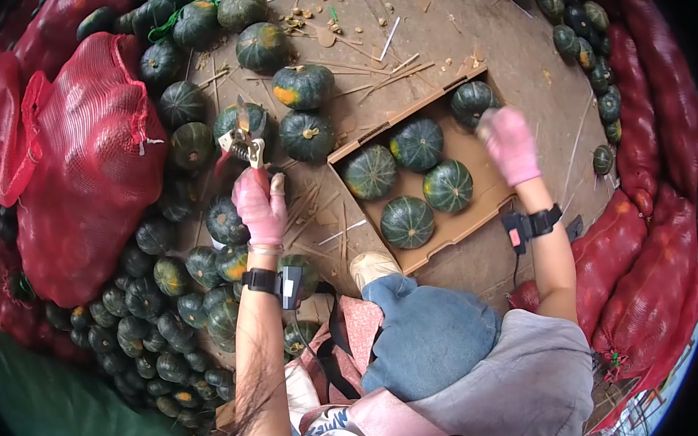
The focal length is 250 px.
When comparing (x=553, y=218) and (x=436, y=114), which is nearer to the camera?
(x=553, y=218)

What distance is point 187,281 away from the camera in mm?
487

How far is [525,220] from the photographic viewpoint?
0.317 m

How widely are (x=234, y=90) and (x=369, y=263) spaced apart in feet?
1.406

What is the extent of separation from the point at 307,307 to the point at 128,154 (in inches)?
19.61

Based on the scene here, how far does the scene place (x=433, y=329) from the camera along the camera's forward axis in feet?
0.656

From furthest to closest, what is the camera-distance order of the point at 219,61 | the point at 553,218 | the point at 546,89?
the point at 546,89 > the point at 219,61 > the point at 553,218

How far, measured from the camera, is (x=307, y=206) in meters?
0.488

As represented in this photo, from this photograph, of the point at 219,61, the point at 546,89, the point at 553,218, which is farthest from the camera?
the point at 546,89

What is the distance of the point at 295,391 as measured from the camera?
41.3 centimetres

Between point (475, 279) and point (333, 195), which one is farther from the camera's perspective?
point (475, 279)

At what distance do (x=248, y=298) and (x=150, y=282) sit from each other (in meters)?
0.333

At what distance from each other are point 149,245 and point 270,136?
333mm

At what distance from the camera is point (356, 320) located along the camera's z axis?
42.9 cm

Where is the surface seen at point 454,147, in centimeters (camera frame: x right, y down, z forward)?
(23.5, -15.5, 51.0)

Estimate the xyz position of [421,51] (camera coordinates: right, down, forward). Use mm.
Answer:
(148, -320, 399)

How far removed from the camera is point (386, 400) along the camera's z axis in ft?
0.526

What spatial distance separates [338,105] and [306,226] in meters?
0.245

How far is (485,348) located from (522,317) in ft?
0.187

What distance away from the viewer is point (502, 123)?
12.08 inches

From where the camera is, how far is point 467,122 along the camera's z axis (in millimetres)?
406

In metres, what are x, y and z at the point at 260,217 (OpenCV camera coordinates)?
(-0.130, -0.001, 0.356)

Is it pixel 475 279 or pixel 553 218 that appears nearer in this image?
pixel 553 218
